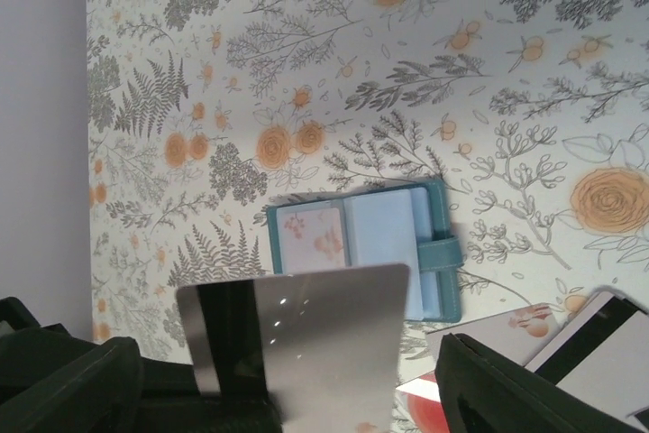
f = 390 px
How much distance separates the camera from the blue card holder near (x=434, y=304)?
By my estimate, the blue card holder near (x=434, y=304) is 0.277 m from the camera.

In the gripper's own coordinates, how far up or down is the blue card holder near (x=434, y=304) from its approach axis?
In the tool frame, the vertical correction needed to align with the blue card holder near (x=434, y=304) is 0.102 m down.

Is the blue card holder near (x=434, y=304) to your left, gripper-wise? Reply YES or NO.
NO

